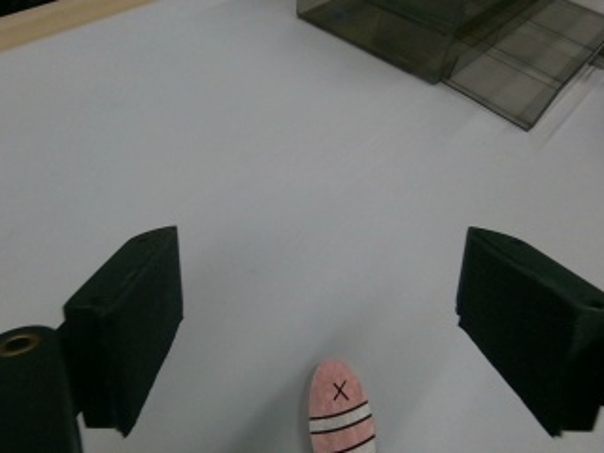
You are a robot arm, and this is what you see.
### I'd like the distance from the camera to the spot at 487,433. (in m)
0.157 m

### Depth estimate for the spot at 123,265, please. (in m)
0.078 m

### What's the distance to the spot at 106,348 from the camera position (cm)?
6.5 cm

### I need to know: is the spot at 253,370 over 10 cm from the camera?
Yes

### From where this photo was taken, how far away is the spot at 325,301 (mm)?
184 mm

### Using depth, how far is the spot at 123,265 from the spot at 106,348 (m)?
0.018 m

